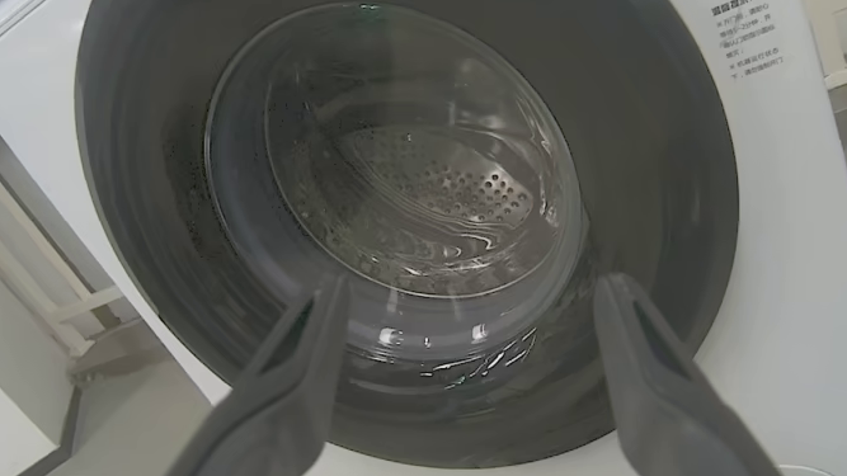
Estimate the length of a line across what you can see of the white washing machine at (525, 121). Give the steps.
Real size ≈ 58.9 cm
Edges: (78, 231), (814, 50)
Size in the image = √((814 − 78)² + (231 − 50)²) = 758 px
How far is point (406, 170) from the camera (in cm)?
50.1
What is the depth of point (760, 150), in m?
0.39
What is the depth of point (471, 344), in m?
0.54
